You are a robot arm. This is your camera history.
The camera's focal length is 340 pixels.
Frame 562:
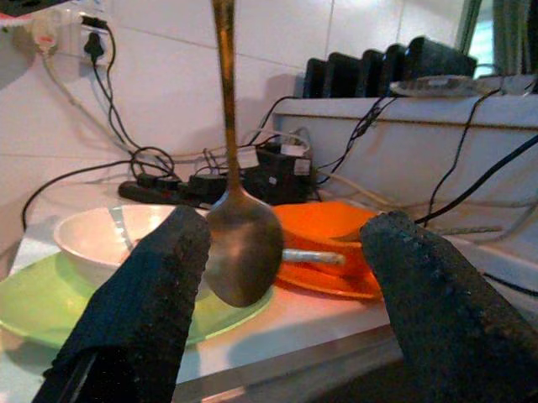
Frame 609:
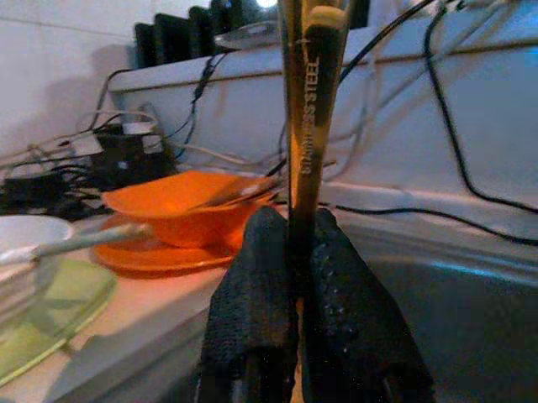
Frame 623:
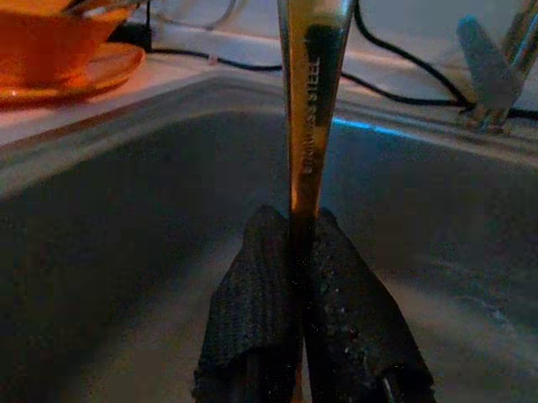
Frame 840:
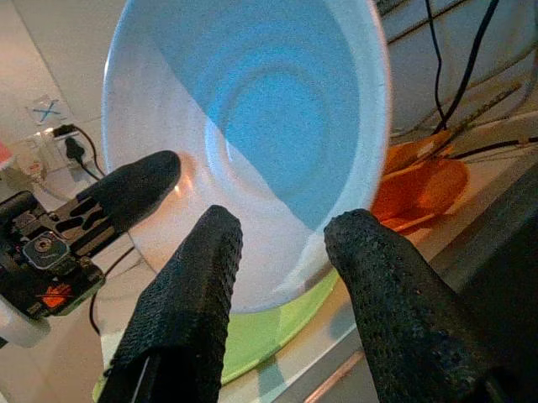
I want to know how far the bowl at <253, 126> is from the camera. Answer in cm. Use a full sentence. Seen from the camera, the bowl at <253, 126> lies at a depth of 19.6 cm.
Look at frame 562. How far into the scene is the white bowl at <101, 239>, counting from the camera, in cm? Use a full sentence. The camera sees the white bowl at <101, 239> at a depth of 32.0 cm.
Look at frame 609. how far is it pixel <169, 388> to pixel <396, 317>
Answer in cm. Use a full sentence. The distance separating pixel <169, 388> and pixel <396, 317> is roughly 19.3 cm.
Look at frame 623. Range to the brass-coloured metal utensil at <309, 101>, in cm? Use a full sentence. From where the picture was taken, the brass-coloured metal utensil at <309, 101> is about 6.6 cm away.
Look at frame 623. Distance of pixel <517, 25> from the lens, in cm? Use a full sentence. The depth of pixel <517, 25> is 26.9 cm.
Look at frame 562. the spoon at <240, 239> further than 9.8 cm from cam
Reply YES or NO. YES
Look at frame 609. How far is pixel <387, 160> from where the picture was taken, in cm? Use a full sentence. From the look of it, pixel <387, 160> is 43.0 cm from the camera.
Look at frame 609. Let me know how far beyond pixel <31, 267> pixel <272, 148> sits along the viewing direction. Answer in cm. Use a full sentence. With pixel <31, 267> set to zero depth, pixel <272, 148> sits at 30.9 cm.
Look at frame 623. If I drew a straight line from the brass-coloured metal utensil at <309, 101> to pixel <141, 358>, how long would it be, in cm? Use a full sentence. distance from the brass-coloured metal utensil at <309, 101> to pixel <141, 358> is roughly 26.1 cm
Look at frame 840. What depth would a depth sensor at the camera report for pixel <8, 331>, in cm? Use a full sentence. The camera depth at pixel <8, 331> is 14.6 cm.
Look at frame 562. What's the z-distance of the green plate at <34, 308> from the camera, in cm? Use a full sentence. Relative to the camera, the green plate at <34, 308> sits at a depth of 27.0 cm.
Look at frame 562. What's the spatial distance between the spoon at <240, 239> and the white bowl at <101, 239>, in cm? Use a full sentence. Measured in 3D, the distance from the spoon at <240, 239> to the white bowl at <101, 239> is 20.6 cm.
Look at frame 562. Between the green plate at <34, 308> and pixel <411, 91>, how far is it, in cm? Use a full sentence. The green plate at <34, 308> lies at a distance from pixel <411, 91> of about 52.5 cm.
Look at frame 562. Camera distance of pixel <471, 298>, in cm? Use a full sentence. The camera depth at pixel <471, 298> is 6.3 cm.
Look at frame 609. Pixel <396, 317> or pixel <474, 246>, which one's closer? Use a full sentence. Comparing pixel <474, 246> and pixel <396, 317>, the smaller distance from the camera belongs to pixel <396, 317>.
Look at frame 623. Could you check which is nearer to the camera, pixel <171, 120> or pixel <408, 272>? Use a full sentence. Comparing how far pixel <171, 120> and pixel <408, 272> are from the camera, the nearer is pixel <171, 120>.
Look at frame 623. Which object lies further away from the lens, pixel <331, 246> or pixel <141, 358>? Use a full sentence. Of pixel <331, 246> and pixel <141, 358>, the one sitting further away is pixel <141, 358>.
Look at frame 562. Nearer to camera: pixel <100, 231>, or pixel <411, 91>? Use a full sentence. Measured from the camera, the closer of pixel <100, 231> and pixel <411, 91> is pixel <100, 231>.
